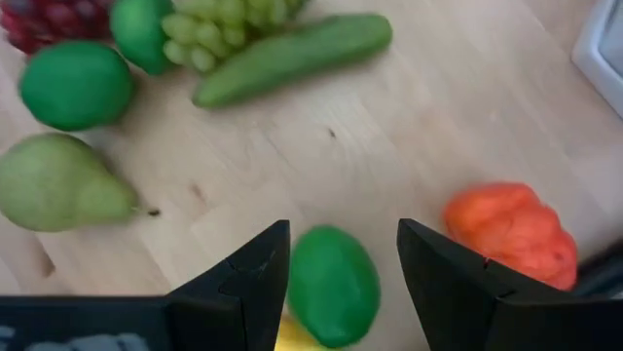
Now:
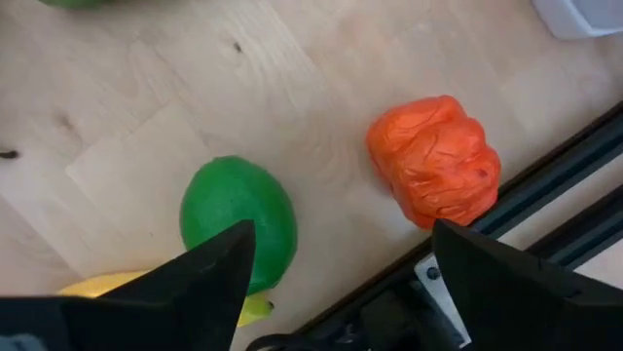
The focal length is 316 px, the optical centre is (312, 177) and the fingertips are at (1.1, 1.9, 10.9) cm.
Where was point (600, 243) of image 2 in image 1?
out of view
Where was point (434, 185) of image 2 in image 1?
[513, 264]
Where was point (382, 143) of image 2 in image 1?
[460, 221]
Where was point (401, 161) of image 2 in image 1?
[479, 240]
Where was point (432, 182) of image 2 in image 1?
[510, 261]
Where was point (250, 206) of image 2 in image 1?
[343, 270]
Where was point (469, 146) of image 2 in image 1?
[544, 231]
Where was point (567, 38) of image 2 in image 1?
out of view
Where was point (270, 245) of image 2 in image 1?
[358, 305]
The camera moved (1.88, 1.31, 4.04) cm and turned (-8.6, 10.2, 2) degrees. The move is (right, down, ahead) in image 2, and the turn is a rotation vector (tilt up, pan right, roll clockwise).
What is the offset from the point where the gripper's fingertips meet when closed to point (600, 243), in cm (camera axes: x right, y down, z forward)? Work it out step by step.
In image 1: out of view, so can't triangulate
Depth by eye ≈ 21.9 cm
Right of the camera ≈ 20.2 cm
Down from the camera ≈ 4.6 cm
From the fingertips = (right, down, depth) − fingertips = (20.2, 4.6, 21.9) − (1.1, 1.9, 10.9) = (19.1, 2.7, 11.0) cm
Between the fingers? no
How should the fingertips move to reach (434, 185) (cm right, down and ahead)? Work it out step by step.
In image 1: (513, 264)
Lens distortion: small
Without the rotation = (513, 264) rotated by (8.6, -10.2, -2) degrees = (439, 204)
Shift in y = 204 − 185 = 19 px
Pixels from centre = 204 − 177 = 27 px
Depth = (focal length × move down − pixels from centre × move ahead) / shift = (316 × 1.31 − 27 × 4.04) / 19 = (413.96 − 109.08) / 19 = 304.88 / 19 = 16.0 cm
Right of the camera = (x − centre x) × depth / focal length = (434 − 312) × 16.0 / 316 = 6.2 cm
Down from the camera = (y − centre y) × depth / focal length = (185 − 177) × 16.0 / 316 = 0.4 cm
From the fingertips = (right, down, depth) − fingertips = (6.2, 0.4, 16.0) − (1.1, 1.9, 10.9) = (5.1, -1.5, 5.1) cm
Between the fingers? no
